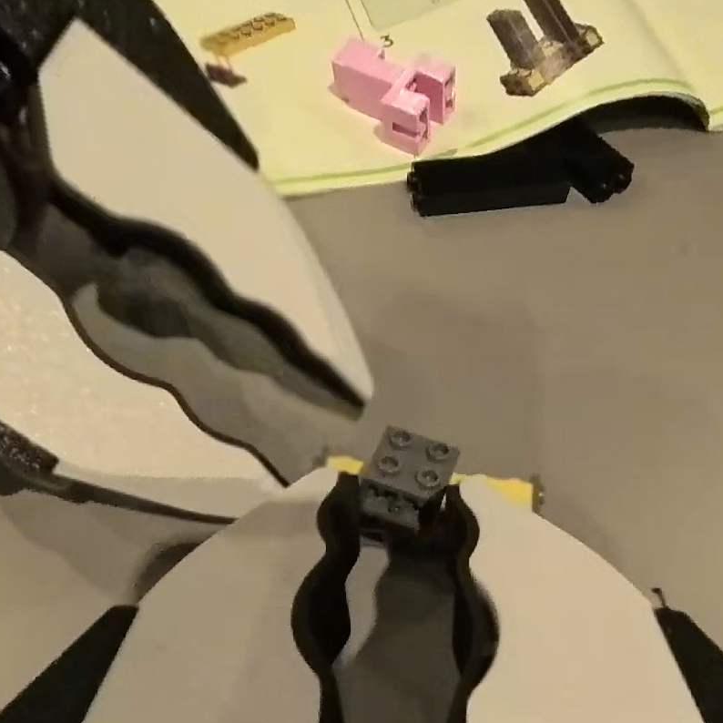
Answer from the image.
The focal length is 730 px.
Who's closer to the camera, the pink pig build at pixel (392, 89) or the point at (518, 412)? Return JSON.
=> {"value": "point at (518, 412)"}
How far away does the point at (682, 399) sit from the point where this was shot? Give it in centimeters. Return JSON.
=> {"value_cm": 20.6}
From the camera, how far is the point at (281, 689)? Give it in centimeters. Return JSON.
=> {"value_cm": 7.6}
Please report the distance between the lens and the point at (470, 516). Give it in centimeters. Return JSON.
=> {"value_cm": 10.9}
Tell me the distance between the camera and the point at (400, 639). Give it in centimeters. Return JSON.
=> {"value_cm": 16.1}
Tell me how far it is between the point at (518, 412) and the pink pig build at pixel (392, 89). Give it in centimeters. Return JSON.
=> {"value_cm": 11.4}
